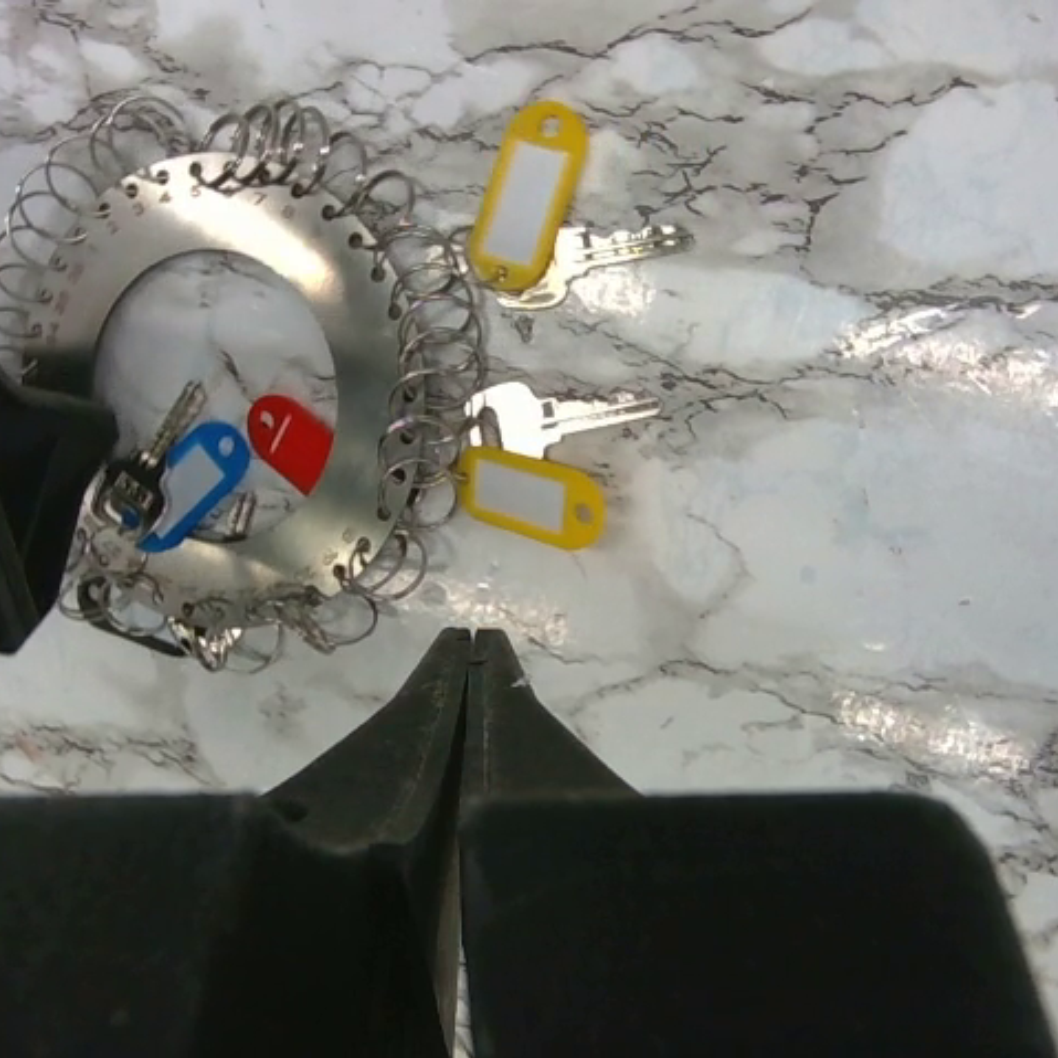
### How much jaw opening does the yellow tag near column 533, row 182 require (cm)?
about 2.2 centimeters

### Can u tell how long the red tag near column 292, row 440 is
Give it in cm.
about 2.9 centimeters

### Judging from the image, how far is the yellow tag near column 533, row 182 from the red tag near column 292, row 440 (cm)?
about 9.9 centimeters

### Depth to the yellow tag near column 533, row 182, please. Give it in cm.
about 22.6 centimeters

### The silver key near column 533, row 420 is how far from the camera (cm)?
about 23.8 centimeters

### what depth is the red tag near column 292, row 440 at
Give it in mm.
about 255 millimeters

